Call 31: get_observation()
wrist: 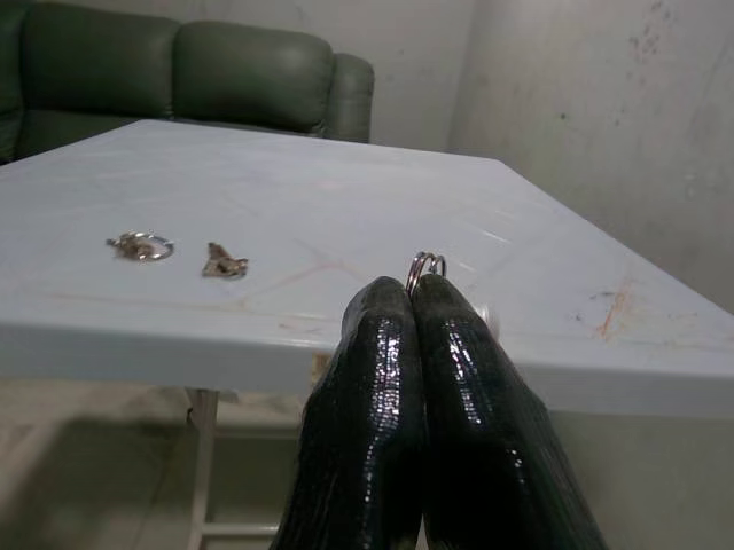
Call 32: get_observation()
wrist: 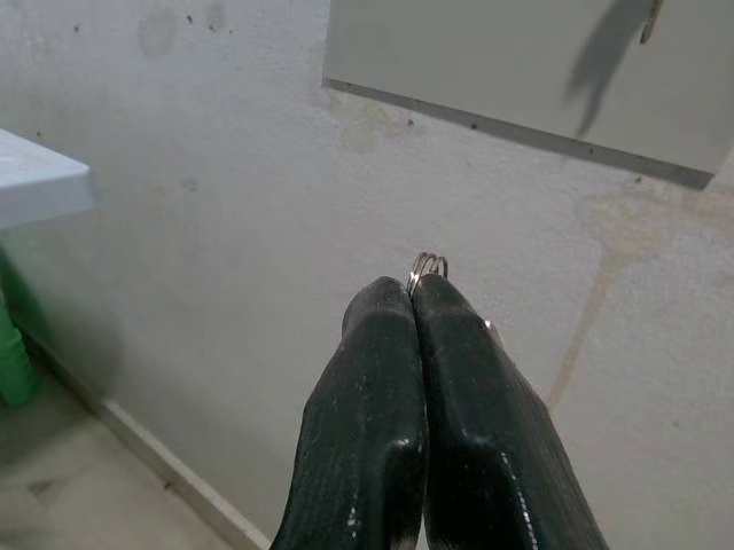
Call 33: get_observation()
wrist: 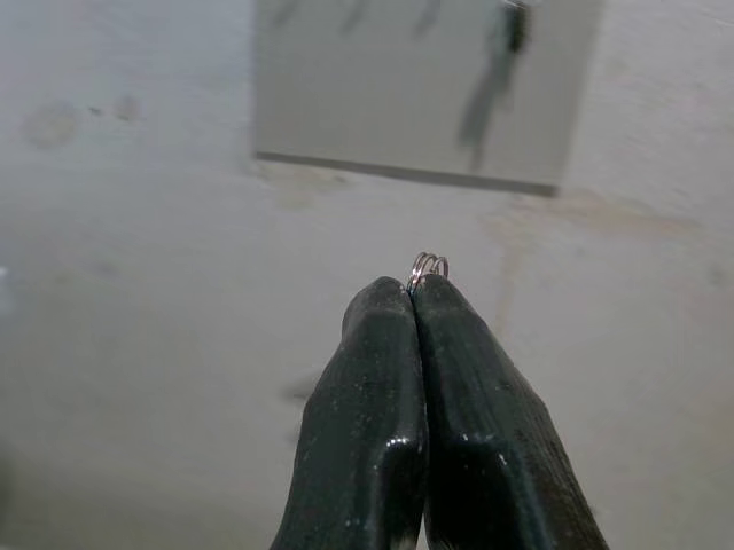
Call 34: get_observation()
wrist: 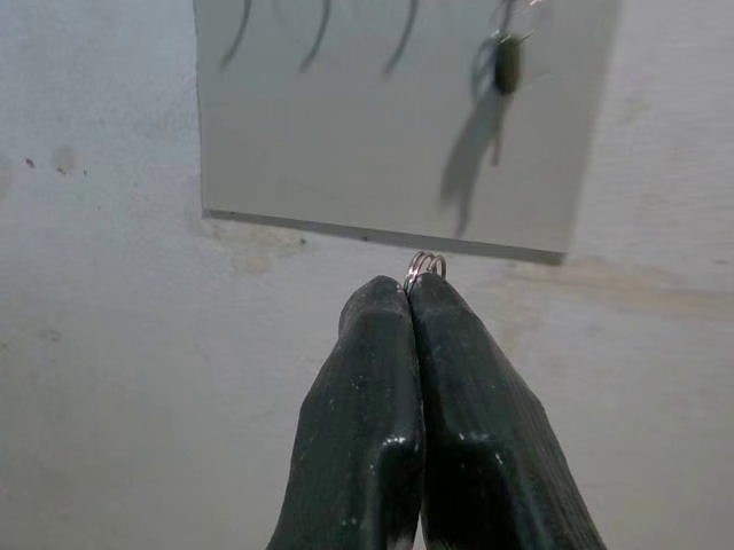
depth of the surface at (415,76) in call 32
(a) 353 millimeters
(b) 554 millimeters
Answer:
(a) 353 millimeters
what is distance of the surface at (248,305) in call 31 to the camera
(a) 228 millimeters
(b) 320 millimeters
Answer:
(b) 320 millimeters
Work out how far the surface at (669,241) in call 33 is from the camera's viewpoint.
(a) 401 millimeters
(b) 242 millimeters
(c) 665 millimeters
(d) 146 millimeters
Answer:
(a) 401 millimeters
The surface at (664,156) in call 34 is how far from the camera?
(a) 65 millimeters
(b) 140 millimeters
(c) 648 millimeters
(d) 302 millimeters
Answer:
(d) 302 millimeters
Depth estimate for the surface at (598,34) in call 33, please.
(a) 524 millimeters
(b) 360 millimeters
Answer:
(b) 360 millimeters
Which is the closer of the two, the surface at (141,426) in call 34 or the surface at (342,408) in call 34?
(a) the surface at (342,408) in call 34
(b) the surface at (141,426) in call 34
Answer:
(a) the surface at (342,408) in call 34
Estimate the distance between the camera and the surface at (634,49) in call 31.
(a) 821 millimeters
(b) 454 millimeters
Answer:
(a) 821 millimeters
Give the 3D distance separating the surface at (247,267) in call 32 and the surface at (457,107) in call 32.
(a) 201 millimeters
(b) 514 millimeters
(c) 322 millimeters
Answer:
(c) 322 millimeters
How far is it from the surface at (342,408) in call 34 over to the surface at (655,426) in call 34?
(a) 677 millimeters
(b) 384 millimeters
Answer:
(b) 384 millimeters
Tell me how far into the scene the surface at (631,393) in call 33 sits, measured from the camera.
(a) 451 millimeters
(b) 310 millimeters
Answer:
(a) 451 millimeters
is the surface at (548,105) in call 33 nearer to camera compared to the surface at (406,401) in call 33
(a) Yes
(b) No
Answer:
(b) No
